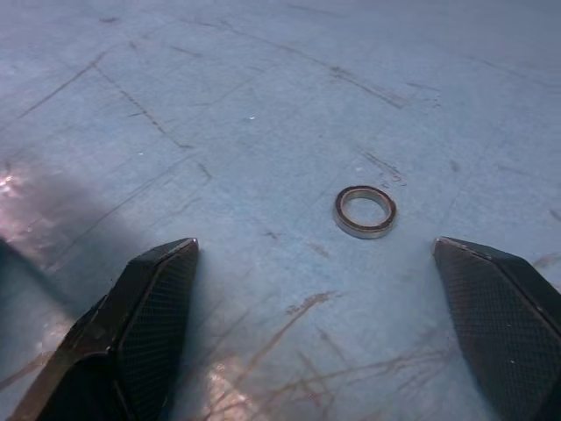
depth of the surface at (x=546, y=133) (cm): 15
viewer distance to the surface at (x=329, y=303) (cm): 10
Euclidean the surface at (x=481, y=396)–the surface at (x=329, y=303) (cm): 4
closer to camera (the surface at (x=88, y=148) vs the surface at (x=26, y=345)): surface at (x=26, y=345)
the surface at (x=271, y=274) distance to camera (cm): 10
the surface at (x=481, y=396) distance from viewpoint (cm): 8
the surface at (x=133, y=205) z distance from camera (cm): 12
